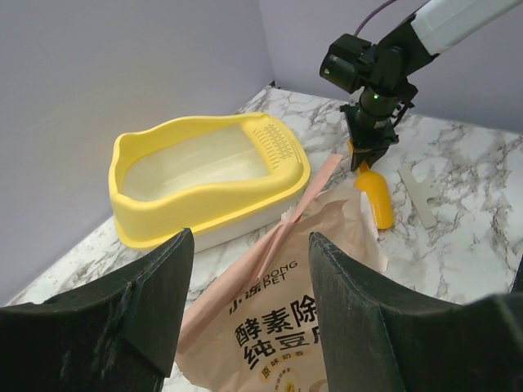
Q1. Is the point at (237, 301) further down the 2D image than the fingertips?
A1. Yes.

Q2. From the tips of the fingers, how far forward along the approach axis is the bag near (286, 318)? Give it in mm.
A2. 14 mm.

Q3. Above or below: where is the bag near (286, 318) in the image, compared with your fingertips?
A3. Below.

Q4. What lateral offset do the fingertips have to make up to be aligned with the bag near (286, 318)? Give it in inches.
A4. 1 in to the right.

